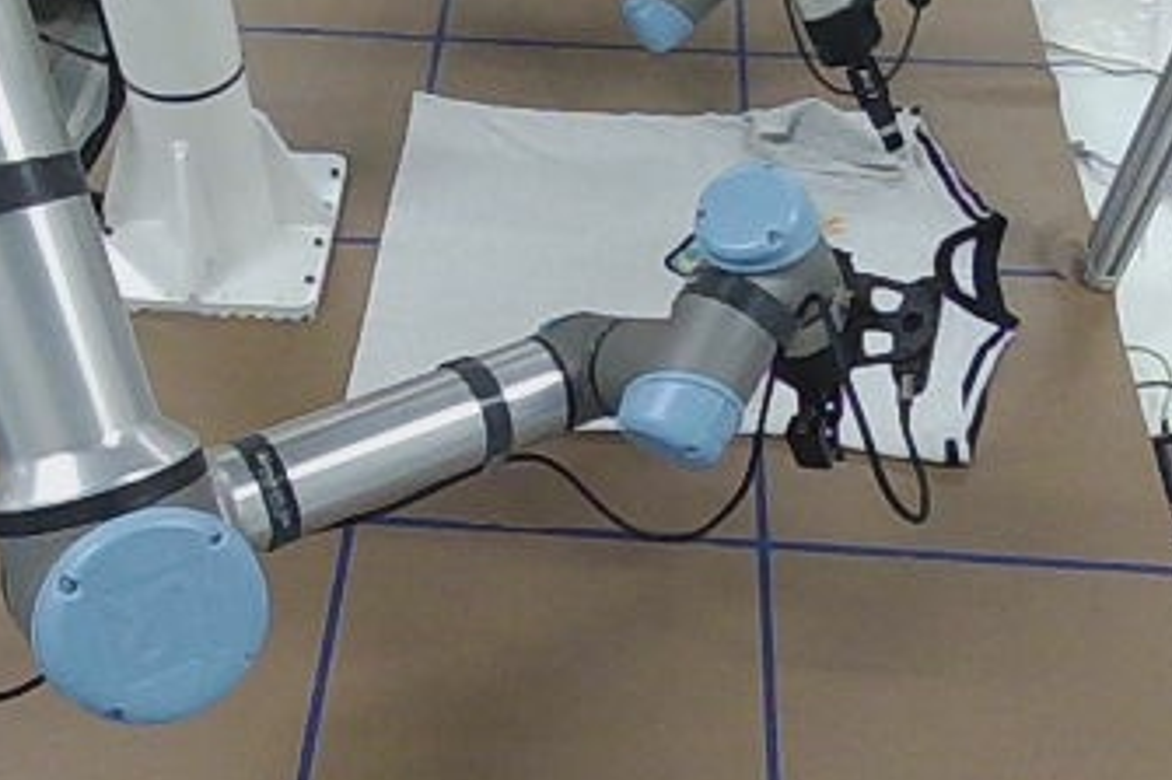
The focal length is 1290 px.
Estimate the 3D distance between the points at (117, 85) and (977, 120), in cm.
103.6
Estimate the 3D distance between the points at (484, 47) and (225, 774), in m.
1.07
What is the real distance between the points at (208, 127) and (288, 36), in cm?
48.1
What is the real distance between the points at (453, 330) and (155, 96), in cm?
38.0
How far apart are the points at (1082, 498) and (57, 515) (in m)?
1.01
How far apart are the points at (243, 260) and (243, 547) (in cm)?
86.9
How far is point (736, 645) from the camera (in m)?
1.18
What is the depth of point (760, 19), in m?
1.75
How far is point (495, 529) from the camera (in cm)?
124.9
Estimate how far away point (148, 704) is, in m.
0.66
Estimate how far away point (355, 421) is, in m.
0.86
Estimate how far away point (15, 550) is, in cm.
64.3
